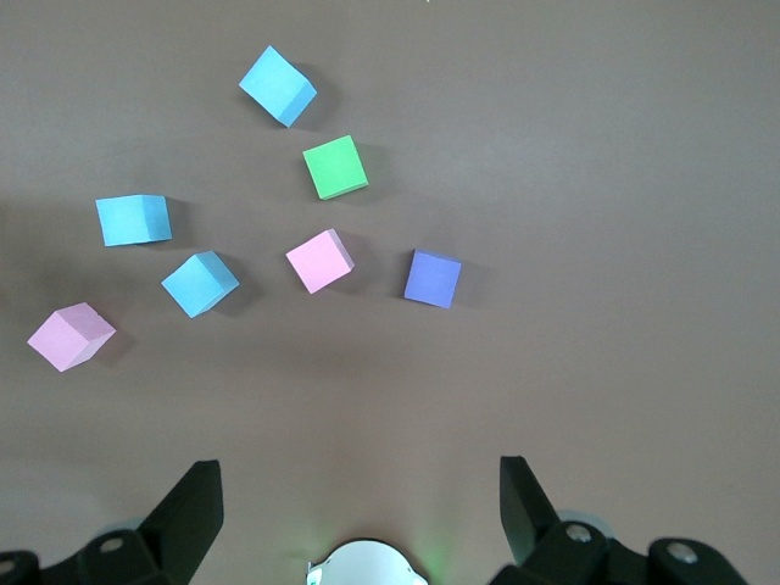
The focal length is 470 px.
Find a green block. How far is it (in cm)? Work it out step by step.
Position in the image: (334, 163)
Edge pixels: (326, 142), (344, 193)
Span in the image = √((344 − 326)² + (193 − 142)²) = 54 px
Real span ≈ 6.4 cm
Distance from the camera = focal length × real span / span in the image = 470 × 6.4 / 54 = 55.7 cm
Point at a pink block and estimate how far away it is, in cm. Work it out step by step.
Position in the image: (71, 335)
Edge pixels: (50, 317), (92, 355)
Span in the image = √((92 − 50)² + (355 − 317)²) = 57 px
Real span ≈ 7.6 cm
Distance from the camera = focal length × real span / span in the image = 470 × 7.6 / 57 = 62.7 cm
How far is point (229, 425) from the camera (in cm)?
70.3
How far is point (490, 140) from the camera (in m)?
0.62
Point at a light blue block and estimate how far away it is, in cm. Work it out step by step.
Position in the image: (131, 218)
Edge pixels: (130, 195), (137, 243)
Span in the image = √((137 − 130)² + (243 − 195)²) = 49 px
Real span ≈ 6.1 cm
Distance from the camera = focal length × real span / span in the image = 470 × 6.1 / 49 = 58.5 cm
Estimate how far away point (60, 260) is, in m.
0.67
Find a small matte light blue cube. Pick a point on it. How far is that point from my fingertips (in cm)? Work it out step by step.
Where the fingertips would meet: pixel (361, 466), depth ≈ 16.4 cm
Small matte light blue cube: pixel (277, 85), depth ≈ 56.2 cm
Ahead = object depth − fingertip depth = 56.2 − 16.4 = 39.8 cm
Right of the fingertips ≈ -12.8 cm
Down from the fingertips ≈ -30.9 cm
Total distance = √(ahead² + right² + down²) = √(39.8² + (-12.8)² + (-30.9)²) = 52.0 cm
